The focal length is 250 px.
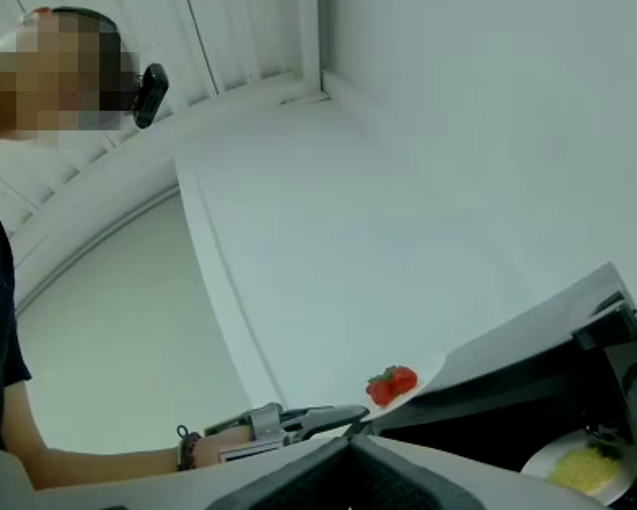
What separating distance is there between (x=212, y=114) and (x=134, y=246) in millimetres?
906

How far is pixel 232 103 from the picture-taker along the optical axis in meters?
1.509

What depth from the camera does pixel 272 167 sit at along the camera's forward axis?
1.266 metres

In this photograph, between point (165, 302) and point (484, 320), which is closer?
point (484, 320)

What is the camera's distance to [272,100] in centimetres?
156.7

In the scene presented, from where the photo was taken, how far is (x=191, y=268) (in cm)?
118.6

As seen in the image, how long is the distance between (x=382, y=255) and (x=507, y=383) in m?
0.813

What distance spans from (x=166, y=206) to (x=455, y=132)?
59.87 inches

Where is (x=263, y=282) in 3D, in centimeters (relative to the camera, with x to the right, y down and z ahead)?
(-21.2, 10.1, 94.2)

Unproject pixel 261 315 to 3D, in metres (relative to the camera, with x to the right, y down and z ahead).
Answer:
(-0.211, 0.212, 0.876)

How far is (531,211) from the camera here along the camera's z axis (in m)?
0.631

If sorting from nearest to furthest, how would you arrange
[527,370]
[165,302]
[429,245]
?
[527,370] → [429,245] → [165,302]

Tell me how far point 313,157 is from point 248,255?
0.611 m

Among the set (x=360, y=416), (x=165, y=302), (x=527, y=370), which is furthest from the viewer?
(x=165, y=302)

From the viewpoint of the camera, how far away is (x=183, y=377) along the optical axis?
3.022 ft

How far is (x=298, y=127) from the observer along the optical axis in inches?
56.04

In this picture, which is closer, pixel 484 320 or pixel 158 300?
pixel 484 320

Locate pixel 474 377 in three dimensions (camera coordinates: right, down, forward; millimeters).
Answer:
(139, 104, 172)

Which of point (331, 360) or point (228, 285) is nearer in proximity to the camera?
point (331, 360)

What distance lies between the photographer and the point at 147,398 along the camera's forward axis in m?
0.890

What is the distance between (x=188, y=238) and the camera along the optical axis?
127.9 cm

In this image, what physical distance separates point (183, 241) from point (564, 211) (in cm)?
159.4

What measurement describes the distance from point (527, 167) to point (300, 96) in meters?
1.455
